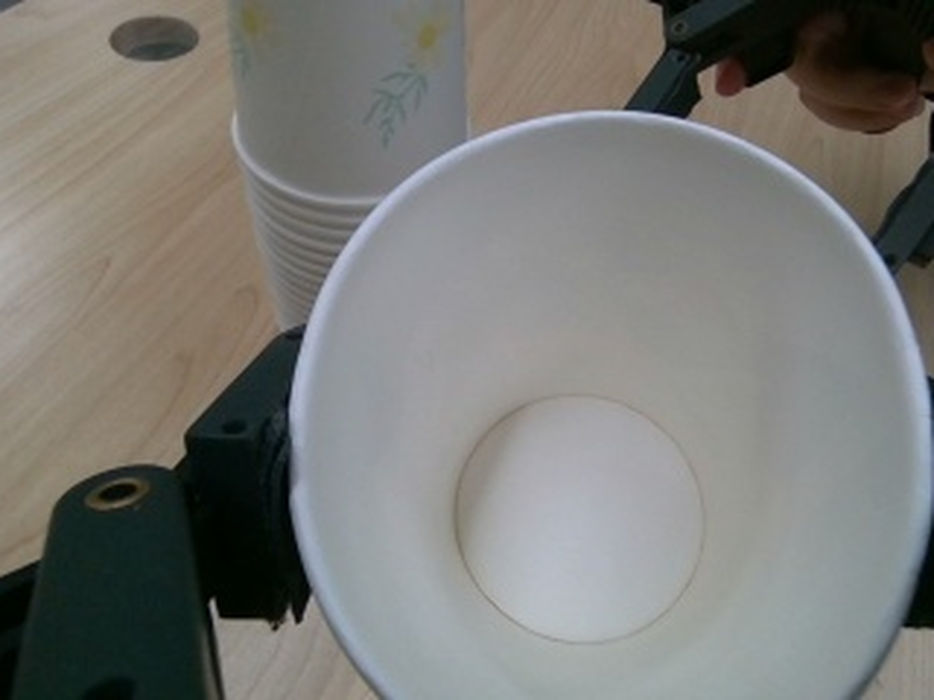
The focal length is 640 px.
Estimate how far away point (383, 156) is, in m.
0.171
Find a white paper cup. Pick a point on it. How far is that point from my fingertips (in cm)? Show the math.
Where the fingertips would meet: pixel (553, 392), depth ≈ 11.4 cm
White paper cup: pixel (345, 65), depth ≈ 15.2 cm
Forward = object depth − fingertip depth = 15.2 − 11.4 = 3.8 cm
Right of the fingertips ≈ -4.6 cm
Down from the fingertips ≈ -7.6 cm
Straight-line distance = √(forward² + right² + down²) = √(3.8² + (-4.6)² + (-7.6)²) = 9.7 cm
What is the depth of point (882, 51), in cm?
20.9
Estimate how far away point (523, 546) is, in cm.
11.5
